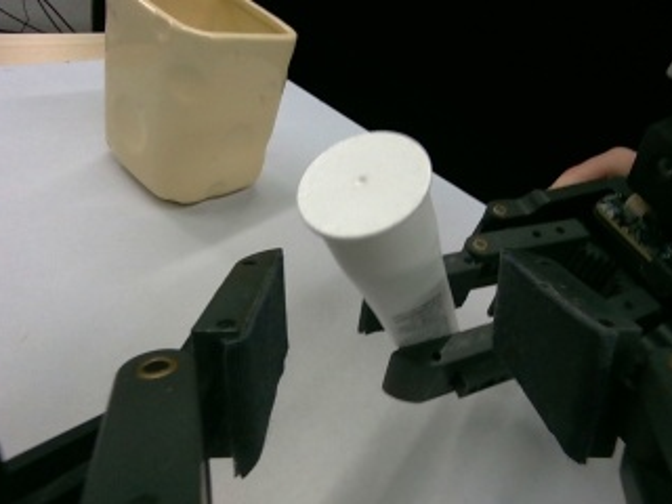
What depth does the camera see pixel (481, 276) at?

About 16.7 cm.

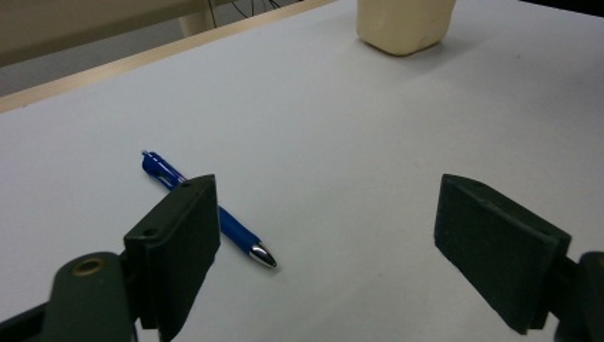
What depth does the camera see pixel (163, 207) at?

About 7.8 cm.

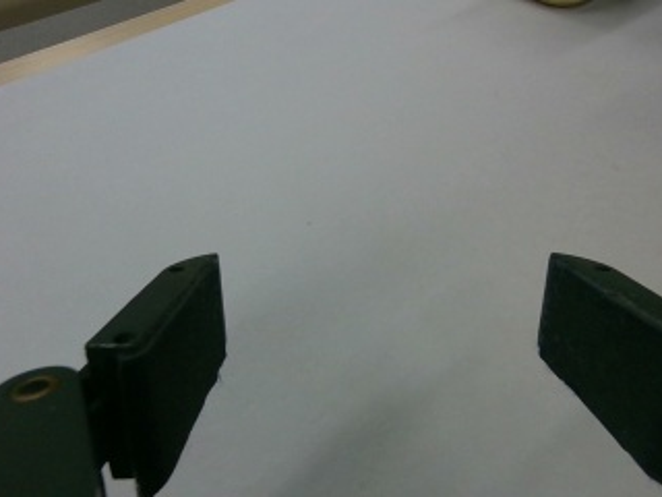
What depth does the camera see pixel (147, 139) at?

About 25.6 cm.

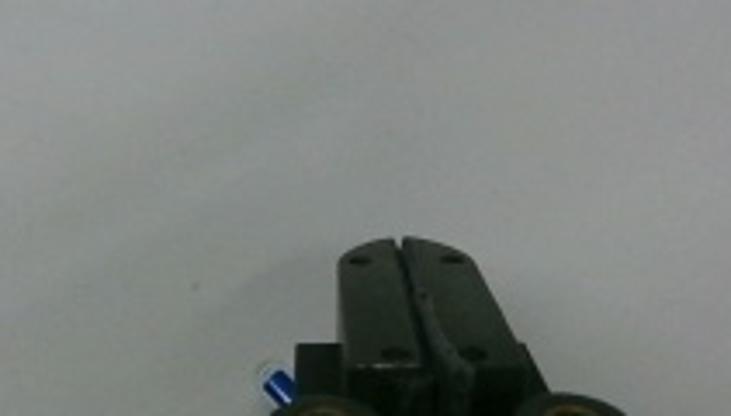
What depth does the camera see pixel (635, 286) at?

About 11.8 cm.

